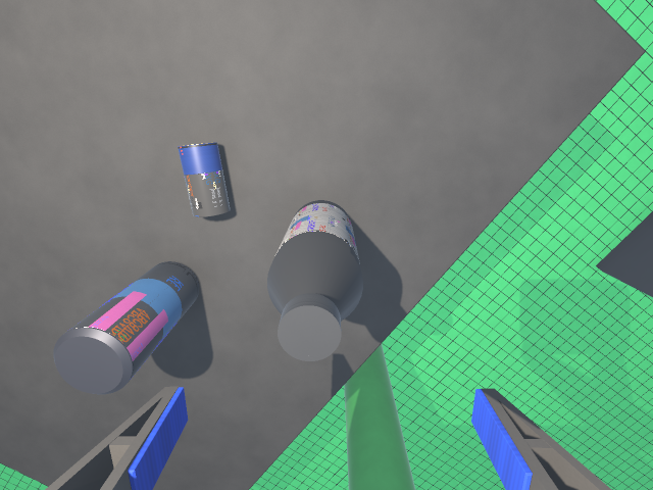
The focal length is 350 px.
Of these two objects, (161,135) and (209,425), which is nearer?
(161,135)

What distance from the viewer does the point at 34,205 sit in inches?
13.41

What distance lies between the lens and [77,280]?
364 mm

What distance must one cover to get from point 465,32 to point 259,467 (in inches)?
20.12

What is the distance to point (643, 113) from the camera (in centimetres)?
114.9

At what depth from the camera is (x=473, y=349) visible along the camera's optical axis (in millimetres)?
1424

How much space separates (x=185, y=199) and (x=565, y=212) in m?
1.34

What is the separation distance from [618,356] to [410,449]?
3.089 ft

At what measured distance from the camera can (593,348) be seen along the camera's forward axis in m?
1.41

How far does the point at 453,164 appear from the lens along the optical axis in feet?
1.06

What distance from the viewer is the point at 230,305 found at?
0.37 m

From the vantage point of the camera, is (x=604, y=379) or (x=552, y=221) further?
(x=604, y=379)

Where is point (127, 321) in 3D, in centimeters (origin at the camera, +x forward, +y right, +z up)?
(25.0, -14.2, -5.4)

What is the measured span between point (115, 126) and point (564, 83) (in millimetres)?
394

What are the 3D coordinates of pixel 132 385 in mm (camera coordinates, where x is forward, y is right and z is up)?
(402, -221, -160)

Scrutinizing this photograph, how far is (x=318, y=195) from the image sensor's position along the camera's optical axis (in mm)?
333

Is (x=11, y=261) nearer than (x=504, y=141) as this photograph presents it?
No
